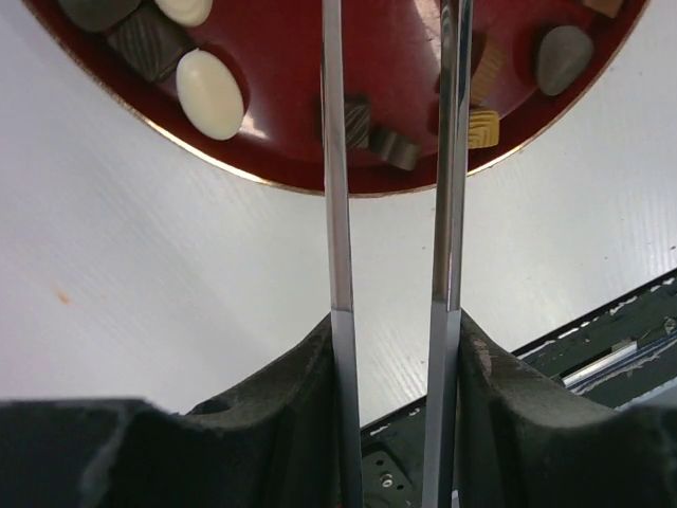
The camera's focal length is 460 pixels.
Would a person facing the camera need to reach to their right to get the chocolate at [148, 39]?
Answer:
Yes.
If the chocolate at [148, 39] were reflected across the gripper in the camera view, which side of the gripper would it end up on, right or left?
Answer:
Right.
